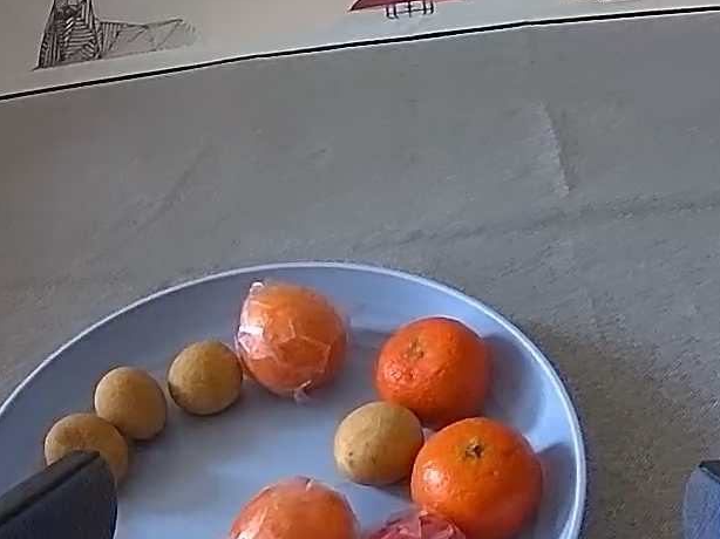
Toward the plastic-wrapped orange at <289, 340> in the image: is the deer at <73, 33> moved up or down?
[A] up
[B] down
B
Keeping the deer where it is, which way must the plastic-wrapped orange at <289, 340> be moved to reach it, right or left?
[A] left
[B] right
A
Depth relative to the camera, the deer vs the blue plate at <190, 477>: closer or farther?
[A] farther
[B] closer
A
The plastic-wrapped orange at <289, 340> wider than 2cm?
[A] No
[B] Yes
B
